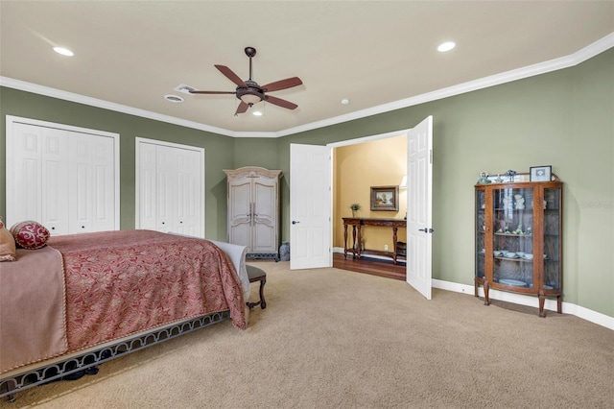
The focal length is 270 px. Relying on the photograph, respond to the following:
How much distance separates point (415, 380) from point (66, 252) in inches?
99.8

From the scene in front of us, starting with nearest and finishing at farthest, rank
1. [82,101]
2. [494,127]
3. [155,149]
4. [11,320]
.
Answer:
[11,320]
[494,127]
[82,101]
[155,149]

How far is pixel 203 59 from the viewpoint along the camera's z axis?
9.78 feet

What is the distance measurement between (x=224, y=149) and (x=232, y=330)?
433 centimetres

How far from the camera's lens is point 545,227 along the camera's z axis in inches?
118

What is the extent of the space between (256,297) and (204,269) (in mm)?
1260

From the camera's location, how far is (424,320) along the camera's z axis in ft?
9.18

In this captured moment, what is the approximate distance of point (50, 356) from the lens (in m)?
1.63

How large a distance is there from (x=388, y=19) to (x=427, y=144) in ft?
5.10

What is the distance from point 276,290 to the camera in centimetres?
373

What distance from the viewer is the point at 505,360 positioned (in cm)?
207

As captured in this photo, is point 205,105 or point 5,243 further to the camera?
point 205,105

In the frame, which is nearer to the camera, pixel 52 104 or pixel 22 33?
pixel 22 33

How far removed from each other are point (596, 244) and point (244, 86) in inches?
152

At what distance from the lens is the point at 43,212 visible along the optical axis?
3766mm

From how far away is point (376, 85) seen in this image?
3.71 m

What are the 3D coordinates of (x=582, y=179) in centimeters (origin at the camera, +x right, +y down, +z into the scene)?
(290, -27, 288)

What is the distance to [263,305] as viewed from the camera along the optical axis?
3.08 meters

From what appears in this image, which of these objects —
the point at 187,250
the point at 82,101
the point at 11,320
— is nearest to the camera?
the point at 11,320

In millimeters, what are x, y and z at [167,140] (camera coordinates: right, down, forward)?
(-2592, -1185, 5078)

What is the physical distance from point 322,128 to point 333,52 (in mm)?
2549

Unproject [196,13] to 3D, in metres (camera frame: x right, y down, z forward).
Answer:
(-0.93, -1.59, 2.28)
